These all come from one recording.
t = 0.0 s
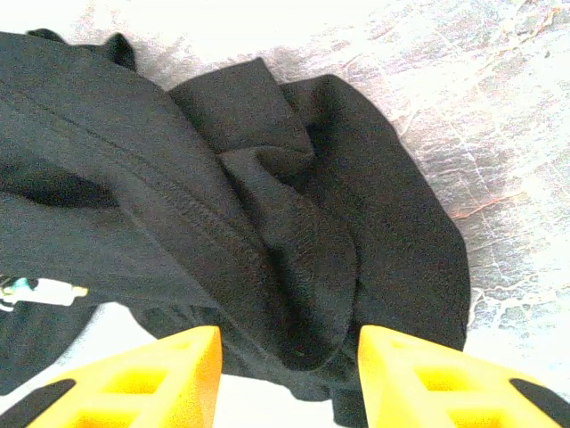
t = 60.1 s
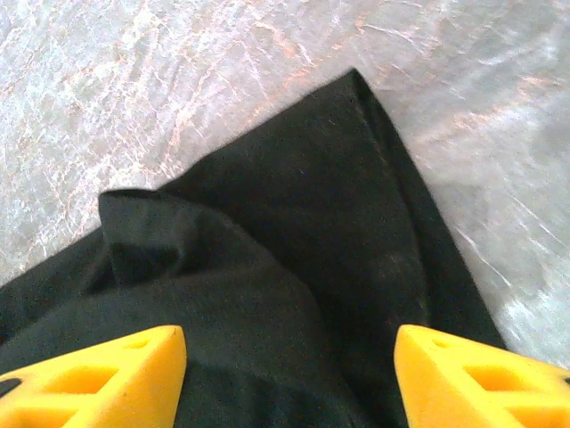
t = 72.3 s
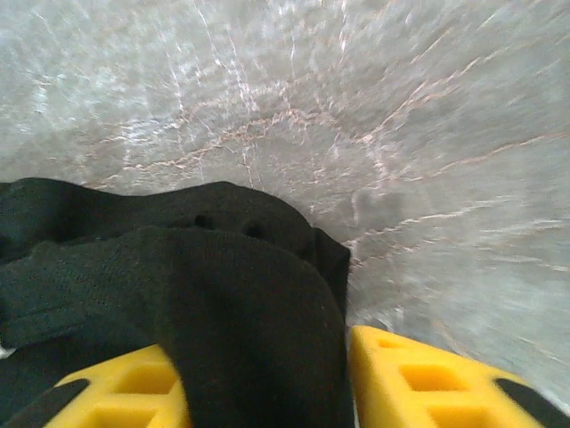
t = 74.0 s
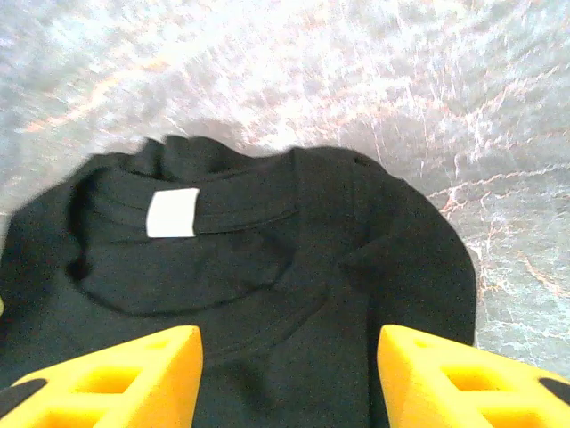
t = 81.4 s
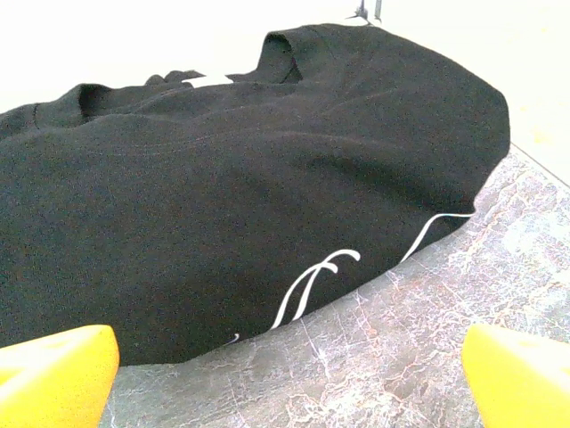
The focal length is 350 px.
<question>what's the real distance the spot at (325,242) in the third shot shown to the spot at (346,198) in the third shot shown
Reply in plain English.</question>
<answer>Around 0.8 inches, point to point.</answer>
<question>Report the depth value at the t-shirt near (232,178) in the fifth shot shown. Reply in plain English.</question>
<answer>5.8 inches.</answer>
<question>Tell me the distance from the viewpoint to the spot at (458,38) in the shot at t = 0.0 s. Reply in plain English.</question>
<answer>5.2 inches or so.</answer>
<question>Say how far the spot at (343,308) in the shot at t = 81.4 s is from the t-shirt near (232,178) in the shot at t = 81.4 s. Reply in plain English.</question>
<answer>Somewhere around 3.2 inches.</answer>
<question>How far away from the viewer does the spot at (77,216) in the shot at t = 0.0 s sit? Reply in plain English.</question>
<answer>Its depth is about 6.3 inches.</answer>
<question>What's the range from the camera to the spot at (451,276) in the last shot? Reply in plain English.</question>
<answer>6.9 inches.</answer>
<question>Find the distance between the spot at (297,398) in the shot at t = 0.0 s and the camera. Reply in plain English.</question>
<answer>It's roughly 6.6 inches from the lens.</answer>
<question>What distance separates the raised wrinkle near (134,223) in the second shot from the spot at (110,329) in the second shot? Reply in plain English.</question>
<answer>Approximately 1.7 inches.</answer>
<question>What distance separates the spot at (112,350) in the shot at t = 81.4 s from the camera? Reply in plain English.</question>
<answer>Estimated at 3.7 inches.</answer>
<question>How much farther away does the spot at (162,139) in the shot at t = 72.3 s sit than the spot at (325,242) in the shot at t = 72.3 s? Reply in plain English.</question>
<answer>Around 0.9 inches, I think.</answer>
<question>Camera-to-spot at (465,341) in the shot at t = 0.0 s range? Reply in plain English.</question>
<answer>It's about 5.0 inches away.</answer>
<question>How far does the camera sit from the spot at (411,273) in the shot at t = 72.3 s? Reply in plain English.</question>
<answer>Roughly 5.5 inches.</answer>
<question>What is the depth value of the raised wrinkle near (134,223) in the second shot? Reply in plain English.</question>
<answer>5.7 inches from the camera.</answer>
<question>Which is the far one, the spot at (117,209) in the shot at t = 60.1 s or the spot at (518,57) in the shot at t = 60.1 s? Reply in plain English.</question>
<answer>My answer is the spot at (117,209) in the shot at t = 60.1 s.</answer>
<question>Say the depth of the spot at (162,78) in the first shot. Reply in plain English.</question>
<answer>I'd estimate 7.7 inches.</answer>
